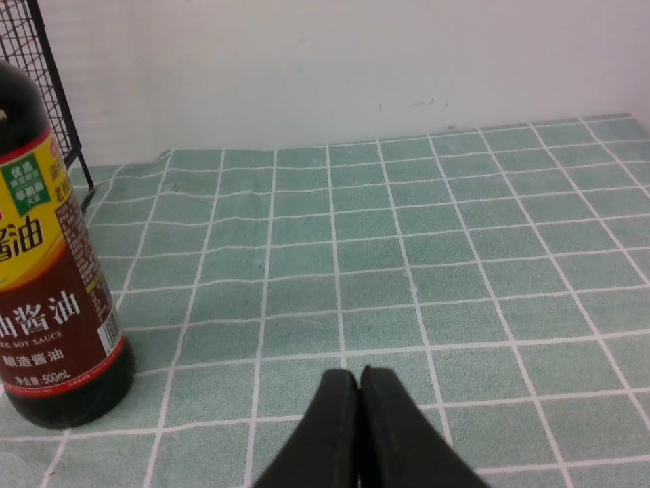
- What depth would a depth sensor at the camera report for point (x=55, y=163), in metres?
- 0.257 metres
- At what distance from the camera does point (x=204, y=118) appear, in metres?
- 0.554 metres
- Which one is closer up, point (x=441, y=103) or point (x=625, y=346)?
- Point (x=625, y=346)
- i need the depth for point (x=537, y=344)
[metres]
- 0.345 metres
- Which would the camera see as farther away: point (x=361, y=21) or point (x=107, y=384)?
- Point (x=361, y=21)
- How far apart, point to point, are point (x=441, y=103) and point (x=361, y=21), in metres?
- 0.108 metres
